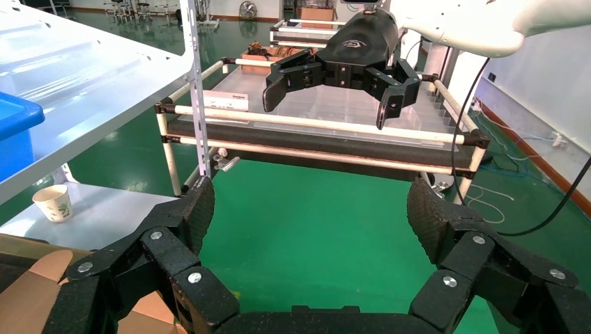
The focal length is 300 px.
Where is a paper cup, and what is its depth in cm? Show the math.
Pixel: (52, 197)
Endpoints: (48, 187), (57, 222)
Span in the image = sqrt((57 - 48)**2 + (222 - 187)**2) = 36 px
Real span ~ 9.6 cm
Distance = focal length * real span / span in the image = 300 * 9.6 / 36 = 80.0 cm
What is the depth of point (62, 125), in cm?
40.5
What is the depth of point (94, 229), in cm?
77.7
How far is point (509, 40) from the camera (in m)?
0.468
